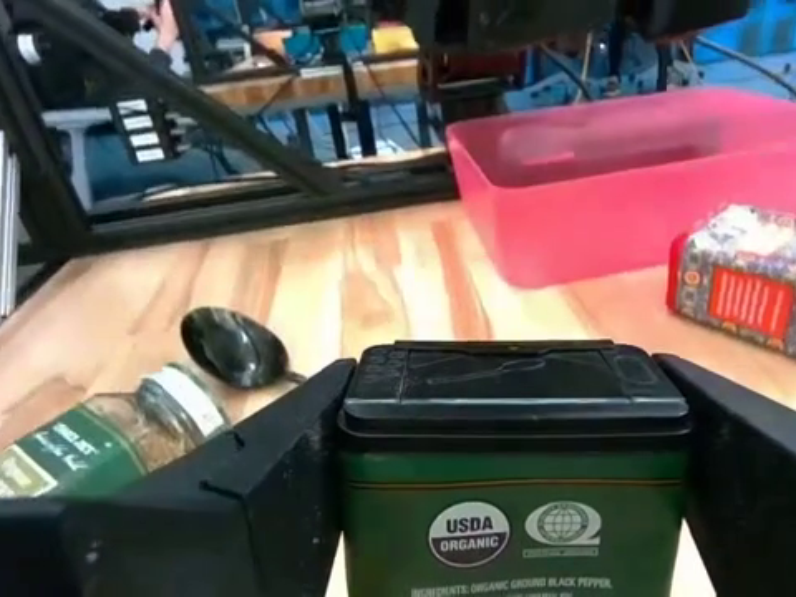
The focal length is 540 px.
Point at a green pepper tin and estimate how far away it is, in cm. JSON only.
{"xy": [513, 483], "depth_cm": 8.2}
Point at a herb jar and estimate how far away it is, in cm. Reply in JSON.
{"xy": [78, 433], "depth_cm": 19.0}
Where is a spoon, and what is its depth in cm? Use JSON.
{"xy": [232, 347], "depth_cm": 26.9}
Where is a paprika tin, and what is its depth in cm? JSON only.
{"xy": [775, 282], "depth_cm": 24.5}
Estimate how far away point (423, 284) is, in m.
0.35
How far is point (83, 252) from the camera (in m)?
0.45
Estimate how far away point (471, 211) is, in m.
0.41
